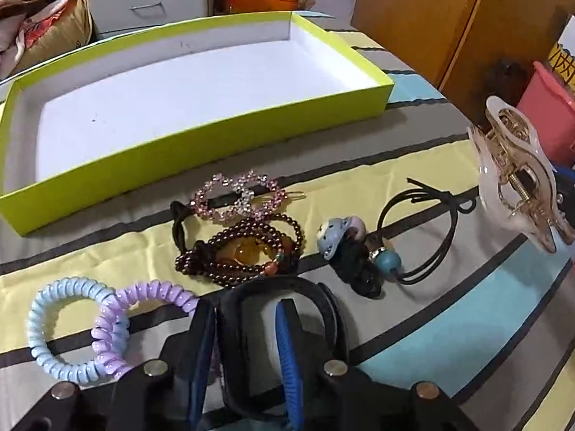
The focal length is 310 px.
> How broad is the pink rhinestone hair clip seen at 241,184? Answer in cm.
2
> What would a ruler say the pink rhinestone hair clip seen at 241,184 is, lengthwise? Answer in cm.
5
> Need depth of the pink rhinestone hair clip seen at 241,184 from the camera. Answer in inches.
6
